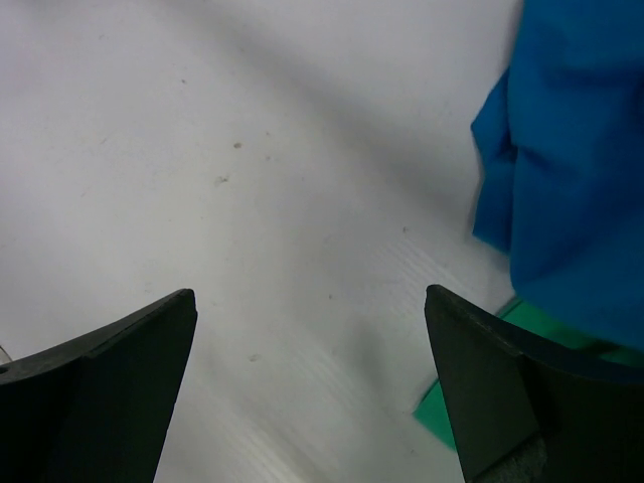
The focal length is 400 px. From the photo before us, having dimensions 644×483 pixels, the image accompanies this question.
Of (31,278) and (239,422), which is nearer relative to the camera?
(239,422)

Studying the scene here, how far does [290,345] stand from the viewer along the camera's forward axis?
9.57 inches

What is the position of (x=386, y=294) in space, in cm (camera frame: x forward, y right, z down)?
(24.5, 3.9, 3.1)

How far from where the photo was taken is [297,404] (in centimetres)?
23.5

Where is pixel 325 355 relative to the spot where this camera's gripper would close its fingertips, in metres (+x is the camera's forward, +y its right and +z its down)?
(0.091, 0.006, 0.048)

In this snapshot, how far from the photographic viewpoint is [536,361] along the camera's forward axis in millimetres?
76

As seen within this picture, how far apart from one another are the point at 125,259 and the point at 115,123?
10.4 centimetres

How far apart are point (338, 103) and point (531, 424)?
245mm

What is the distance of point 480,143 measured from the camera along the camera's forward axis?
0.259m

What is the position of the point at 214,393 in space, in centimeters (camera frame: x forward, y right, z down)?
(24.1, -6.6, 9.1)

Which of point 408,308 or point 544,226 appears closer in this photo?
point 544,226

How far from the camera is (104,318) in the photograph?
258mm

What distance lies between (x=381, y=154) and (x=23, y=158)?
26.2 cm

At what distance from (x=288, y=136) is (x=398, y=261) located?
114 millimetres

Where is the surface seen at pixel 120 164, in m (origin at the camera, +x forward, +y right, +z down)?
(0.282, -0.145, -0.057)

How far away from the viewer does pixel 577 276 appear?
20.9 centimetres

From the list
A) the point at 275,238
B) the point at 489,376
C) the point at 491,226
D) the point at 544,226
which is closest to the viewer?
the point at 489,376

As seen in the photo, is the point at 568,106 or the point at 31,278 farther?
the point at 31,278

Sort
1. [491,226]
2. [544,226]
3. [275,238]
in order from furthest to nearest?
[275,238] → [491,226] → [544,226]

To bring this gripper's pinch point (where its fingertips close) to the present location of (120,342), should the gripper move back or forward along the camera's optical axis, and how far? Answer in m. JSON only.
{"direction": "back", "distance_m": 0.055}

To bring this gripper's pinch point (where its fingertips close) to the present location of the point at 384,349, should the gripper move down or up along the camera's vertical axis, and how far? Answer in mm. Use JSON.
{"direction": "down", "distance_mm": 44}

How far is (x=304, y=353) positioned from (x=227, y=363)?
0.048 metres

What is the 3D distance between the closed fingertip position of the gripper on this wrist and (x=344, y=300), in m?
0.100

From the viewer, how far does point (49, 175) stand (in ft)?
0.936

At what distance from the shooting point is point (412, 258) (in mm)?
248

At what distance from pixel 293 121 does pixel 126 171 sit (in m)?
0.124

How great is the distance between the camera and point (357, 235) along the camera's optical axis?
25.5 centimetres
